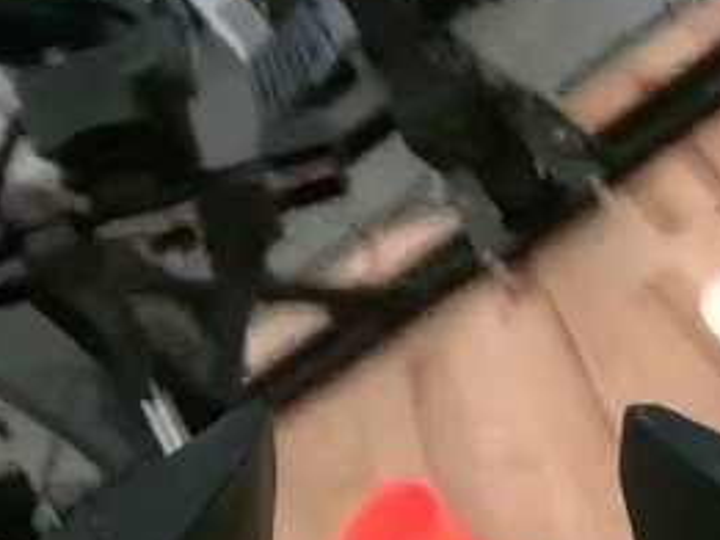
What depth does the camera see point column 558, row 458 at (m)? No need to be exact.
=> Around 0.58 metres.
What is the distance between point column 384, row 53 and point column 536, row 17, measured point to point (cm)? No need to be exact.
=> Around 264 centimetres.
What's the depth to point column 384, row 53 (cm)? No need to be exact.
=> Close to 71 centimetres.
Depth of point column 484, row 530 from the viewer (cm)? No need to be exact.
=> 58 centimetres or so.
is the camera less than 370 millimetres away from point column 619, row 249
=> no
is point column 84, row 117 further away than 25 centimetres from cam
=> yes
